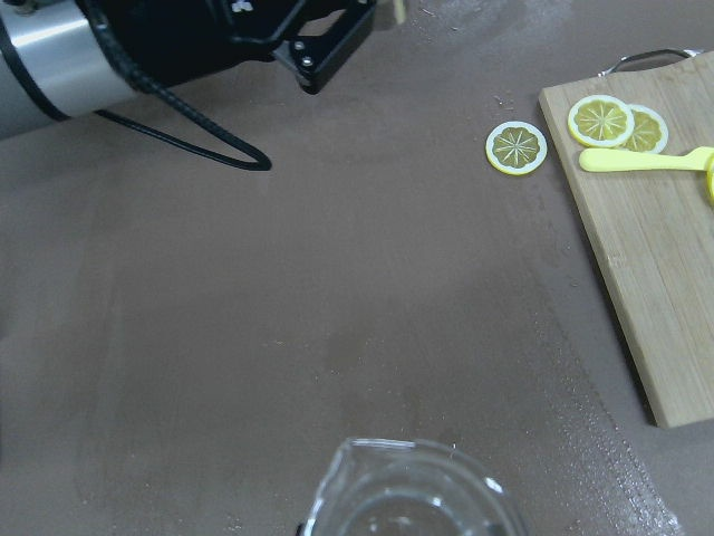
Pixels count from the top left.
Question: Camera distance of the spot at pixel (123, 485)? (Unit: centimetres) Reply in plain English.
Answer: That's 44.3 centimeters.

Question: What depth would a depth sensor at the camera report for the spot at pixel (84, 306)? (Unit: centimetres) Reply in plain English.
Answer: It's about 49.0 centimeters away.

Question: Guess how far the spot at pixel (581, 47) is from the lens. (Unit: centimetres) Reply in plain English.
Answer: Roughly 54.1 centimeters.

